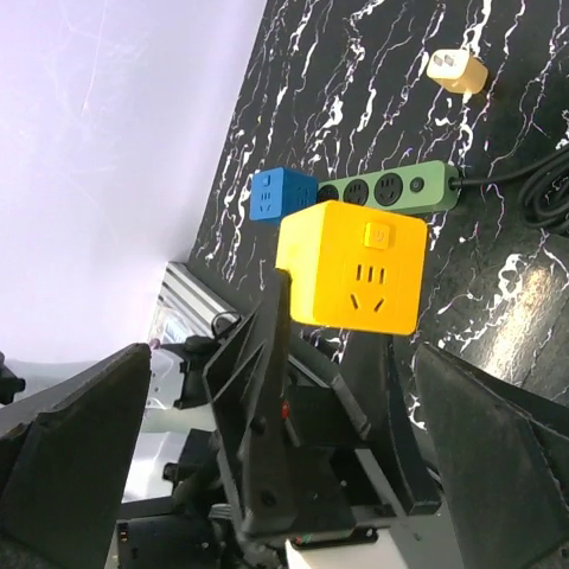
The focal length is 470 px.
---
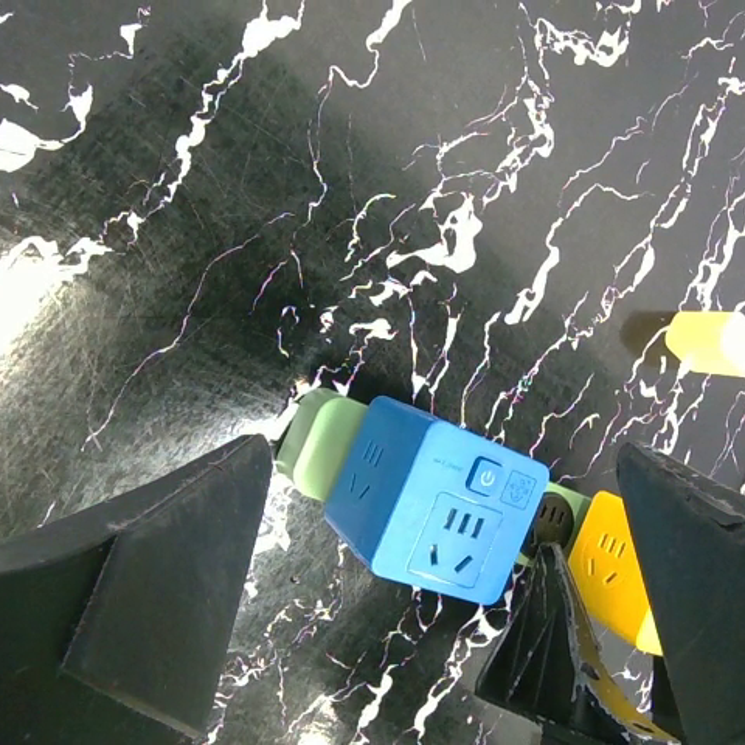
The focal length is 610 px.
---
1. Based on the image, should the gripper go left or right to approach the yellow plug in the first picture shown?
right
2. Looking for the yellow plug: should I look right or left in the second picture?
right
